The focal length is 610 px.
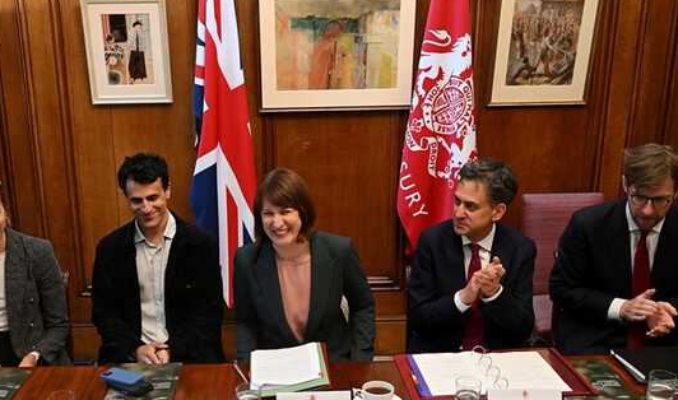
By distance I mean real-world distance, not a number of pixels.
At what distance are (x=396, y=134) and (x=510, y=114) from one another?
60 cm

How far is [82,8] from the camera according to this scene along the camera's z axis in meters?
2.91

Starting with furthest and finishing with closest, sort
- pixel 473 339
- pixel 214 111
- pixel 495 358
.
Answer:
pixel 214 111, pixel 473 339, pixel 495 358

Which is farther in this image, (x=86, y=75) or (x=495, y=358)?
(x=86, y=75)

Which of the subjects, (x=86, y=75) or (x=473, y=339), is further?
(x=86, y=75)

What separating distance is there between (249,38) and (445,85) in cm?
99

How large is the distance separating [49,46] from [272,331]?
1952 mm

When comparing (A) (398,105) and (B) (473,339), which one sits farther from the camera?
(A) (398,105)

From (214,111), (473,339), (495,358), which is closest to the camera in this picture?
(495,358)

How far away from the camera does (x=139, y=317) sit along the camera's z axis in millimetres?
2271

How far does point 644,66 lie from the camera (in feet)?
10.3

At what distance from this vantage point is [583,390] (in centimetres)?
154

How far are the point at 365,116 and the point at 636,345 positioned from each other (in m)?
1.66

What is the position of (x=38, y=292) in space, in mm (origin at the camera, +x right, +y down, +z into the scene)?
(-1103, 340, 2236)

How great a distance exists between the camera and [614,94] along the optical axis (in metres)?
3.18

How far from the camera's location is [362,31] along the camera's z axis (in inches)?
118

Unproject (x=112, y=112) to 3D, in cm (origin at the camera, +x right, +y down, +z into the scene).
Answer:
(-114, -44, 308)

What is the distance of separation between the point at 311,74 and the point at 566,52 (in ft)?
4.26

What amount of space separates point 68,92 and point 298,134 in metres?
1.16

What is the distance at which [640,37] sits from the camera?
3110mm

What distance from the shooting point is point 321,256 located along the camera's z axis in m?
2.03

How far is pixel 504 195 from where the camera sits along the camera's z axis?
2.05 m

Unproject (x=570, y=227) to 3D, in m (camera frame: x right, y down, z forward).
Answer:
(0.86, 0.10, 2.24)
